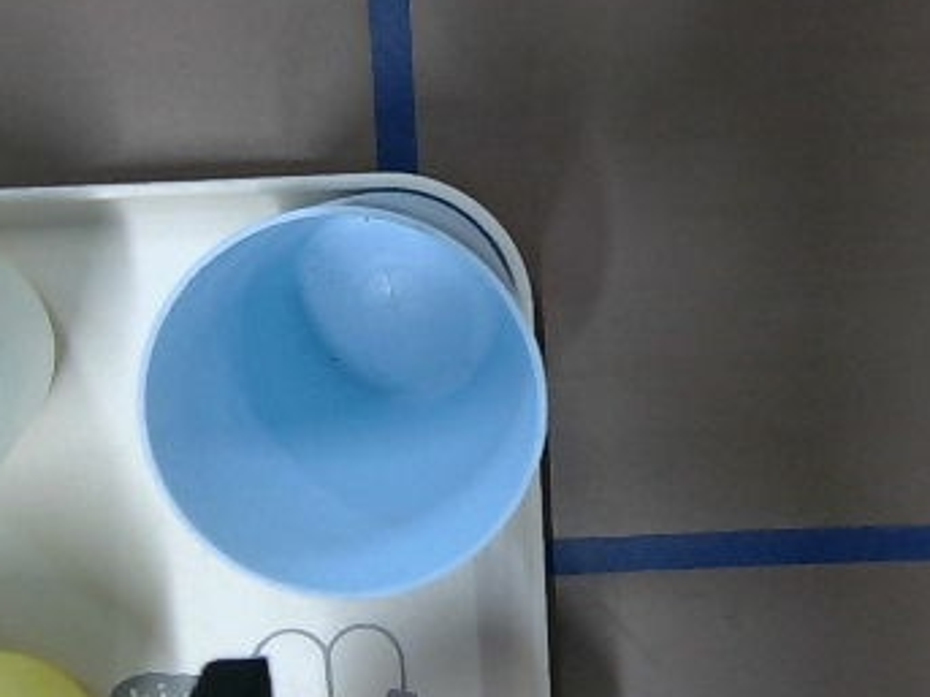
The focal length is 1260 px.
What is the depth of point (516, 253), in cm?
30.6
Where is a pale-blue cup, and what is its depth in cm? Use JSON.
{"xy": [342, 375], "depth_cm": 31.8}
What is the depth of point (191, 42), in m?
0.307
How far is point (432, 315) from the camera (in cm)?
31.8
